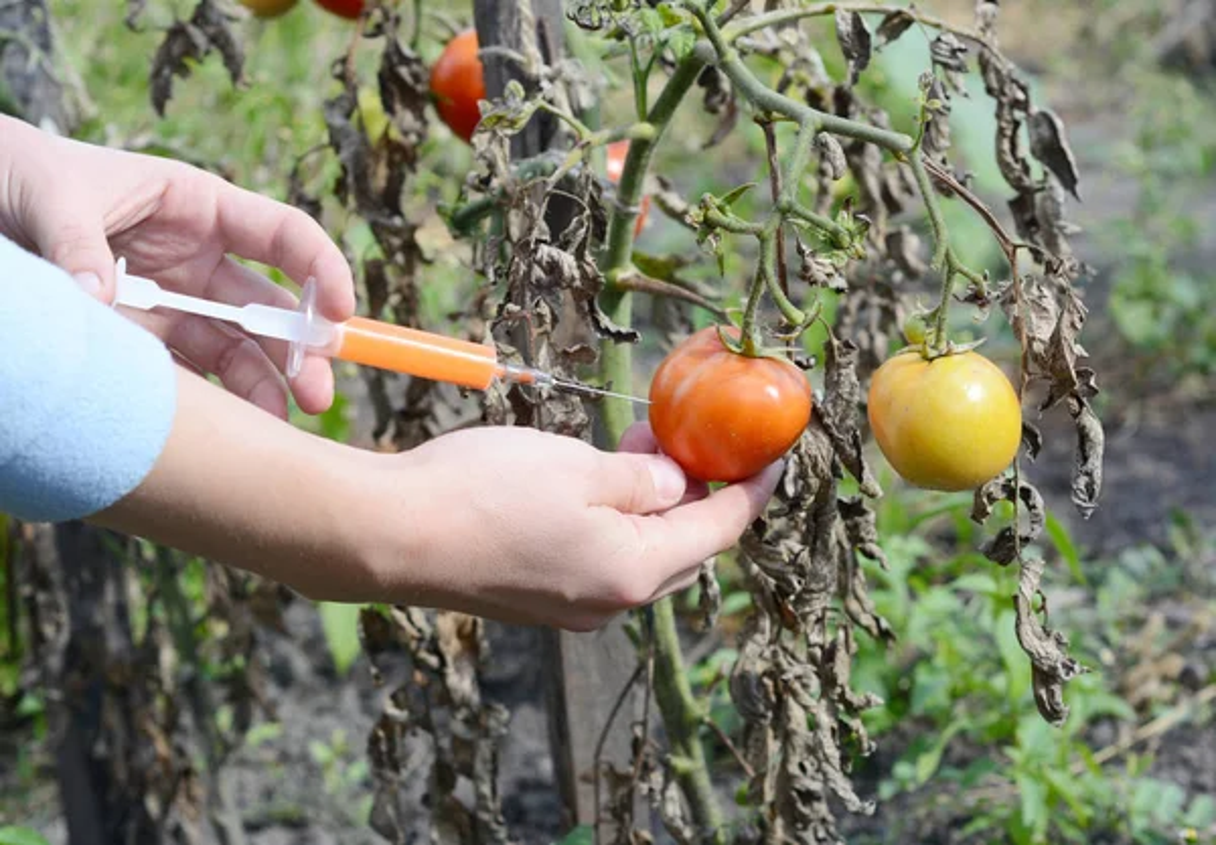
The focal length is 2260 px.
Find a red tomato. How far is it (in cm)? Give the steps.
Location: (726, 408)
Edge pixels: (651, 396), (807, 422)
Size in pixels = √((807 − 651)² + (422 − 396)²) = 158 px
Physical size ≈ 6.2 cm
Depth = focal length × physical size ÷ size in pixels = 2260 × 6.2 ÷ 158 = 88.7 cm
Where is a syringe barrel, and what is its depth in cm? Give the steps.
Location: (418, 353)
Edge pixels: (339, 337), (501, 371)
Size in pixels = √((501 − 339)² + (371 − 337)²) = 166 px
Physical size ≈ 6.5 cm
Depth = focal length × physical size ÷ size in pixels = 2260 × 6.5 ÷ 166 = 88.5 cm
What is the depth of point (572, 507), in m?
0.853
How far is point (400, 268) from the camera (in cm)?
115.0
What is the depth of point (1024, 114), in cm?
100.7
